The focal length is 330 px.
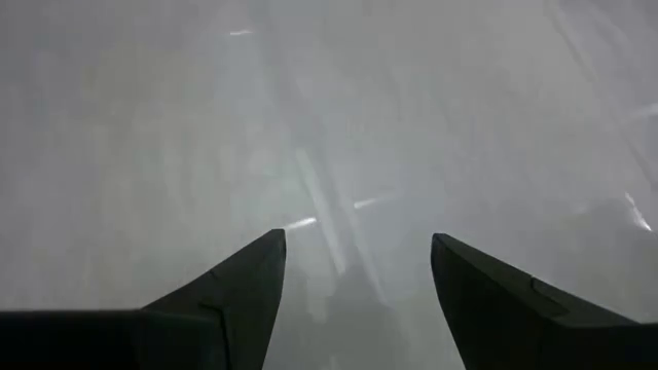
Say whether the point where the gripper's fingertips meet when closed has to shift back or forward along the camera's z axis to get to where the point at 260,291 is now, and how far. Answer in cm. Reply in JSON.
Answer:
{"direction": "back", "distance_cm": 3.2}

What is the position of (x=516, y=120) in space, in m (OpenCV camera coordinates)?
(0.118, -0.042, 0.210)

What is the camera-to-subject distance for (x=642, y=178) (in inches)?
8.24

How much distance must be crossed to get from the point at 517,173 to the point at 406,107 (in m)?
0.076

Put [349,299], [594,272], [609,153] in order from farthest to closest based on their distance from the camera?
[609,153], [594,272], [349,299]

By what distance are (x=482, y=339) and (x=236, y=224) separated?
0.118 m

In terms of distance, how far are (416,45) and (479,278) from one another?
7.11 inches

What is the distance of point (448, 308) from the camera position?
0.094 meters

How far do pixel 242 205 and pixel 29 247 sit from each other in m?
0.092

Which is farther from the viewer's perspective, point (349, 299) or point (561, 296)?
point (349, 299)

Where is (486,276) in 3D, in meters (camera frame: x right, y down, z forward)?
(0.036, 0.021, 0.076)

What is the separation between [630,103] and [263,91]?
0.816 ft

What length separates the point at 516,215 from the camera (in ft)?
0.615

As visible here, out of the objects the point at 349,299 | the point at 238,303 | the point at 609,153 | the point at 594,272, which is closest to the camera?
the point at 238,303

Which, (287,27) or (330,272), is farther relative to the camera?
(287,27)

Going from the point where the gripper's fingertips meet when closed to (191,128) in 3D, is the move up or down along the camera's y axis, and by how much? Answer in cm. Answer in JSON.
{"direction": "up", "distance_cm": 4.9}

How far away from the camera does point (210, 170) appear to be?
169 mm

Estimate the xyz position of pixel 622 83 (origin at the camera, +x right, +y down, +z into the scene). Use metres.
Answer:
(0.207, -0.073, 0.234)

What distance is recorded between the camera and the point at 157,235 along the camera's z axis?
6.09 inches

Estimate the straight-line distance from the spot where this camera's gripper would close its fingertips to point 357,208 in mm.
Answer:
66

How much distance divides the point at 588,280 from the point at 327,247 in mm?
145

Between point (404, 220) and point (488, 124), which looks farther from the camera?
point (488, 124)

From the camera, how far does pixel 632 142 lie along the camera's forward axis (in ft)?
0.714

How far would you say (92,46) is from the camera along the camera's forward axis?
0.593 ft

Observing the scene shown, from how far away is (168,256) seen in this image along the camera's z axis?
15.3 centimetres

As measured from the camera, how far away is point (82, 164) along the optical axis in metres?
0.160

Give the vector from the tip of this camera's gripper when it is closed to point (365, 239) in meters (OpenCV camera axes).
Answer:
(0.007, 0.009, 0.061)
